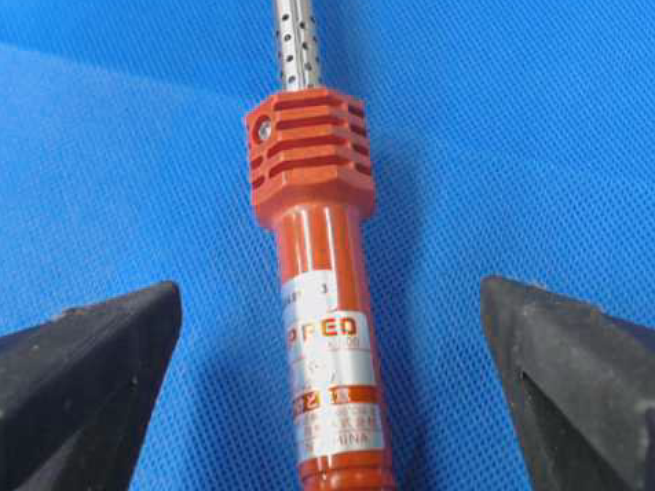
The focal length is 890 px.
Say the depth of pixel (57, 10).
Roughly 21.9 cm from the viewpoint.
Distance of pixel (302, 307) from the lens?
It's 14.8 cm away.
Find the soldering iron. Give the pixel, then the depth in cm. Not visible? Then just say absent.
(321, 306), 14.7 cm
